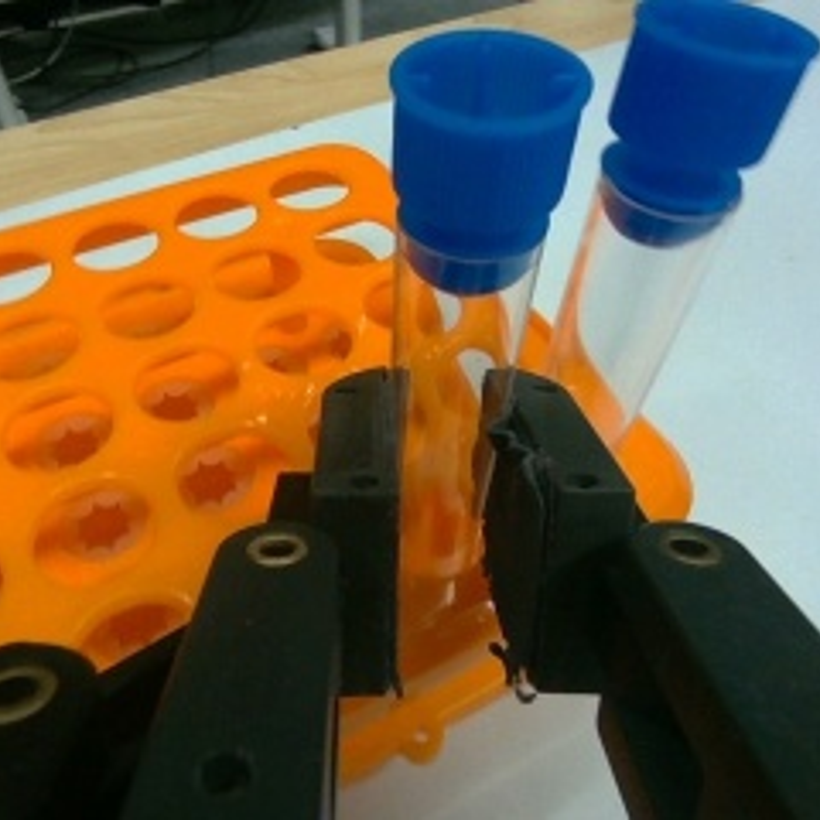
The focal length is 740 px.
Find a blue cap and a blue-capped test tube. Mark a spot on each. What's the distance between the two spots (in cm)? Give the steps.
Blue cap: at (719, 56), depth ≈ 6.2 cm
Blue-capped test tube: at (493, 87), depth ≈ 6.0 cm
Difference in the image plane ≈ 2.0 cm
Depth difference = 6.2 − 6.0 = 0.2 cm
Total distance = √(difference in the image plane² + depth difference²) = √(2.0² + 0.2²) = 2.0 cm
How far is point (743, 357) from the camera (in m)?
0.20
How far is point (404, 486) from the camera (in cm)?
8.4
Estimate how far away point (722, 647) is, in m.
0.06
